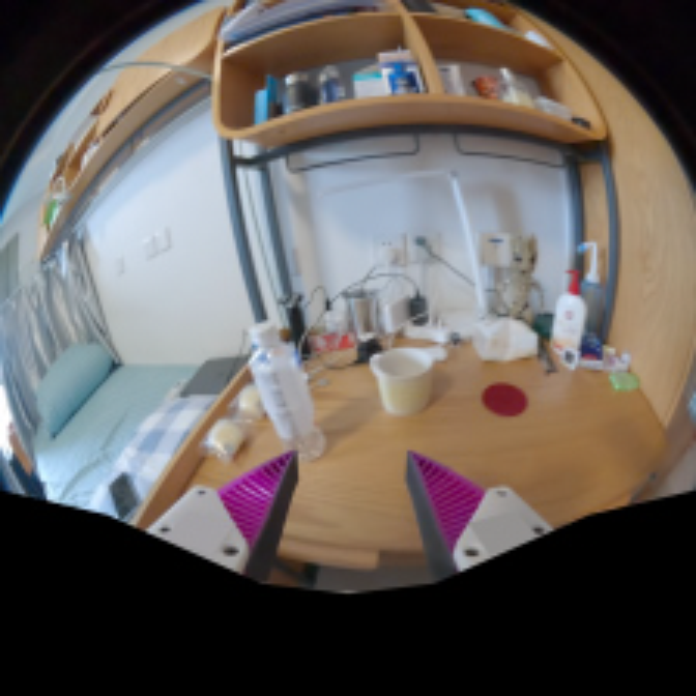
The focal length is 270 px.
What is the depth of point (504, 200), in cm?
51.9
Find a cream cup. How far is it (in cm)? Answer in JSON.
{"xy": [405, 380], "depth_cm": 43.2}
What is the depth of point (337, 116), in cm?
36.0
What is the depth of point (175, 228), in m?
0.76
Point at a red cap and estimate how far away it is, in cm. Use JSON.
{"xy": [573, 287], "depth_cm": 45.8}
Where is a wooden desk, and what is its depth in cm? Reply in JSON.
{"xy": [374, 461], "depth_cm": 38.7}
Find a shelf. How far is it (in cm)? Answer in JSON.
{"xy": [399, 119], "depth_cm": 37.2}
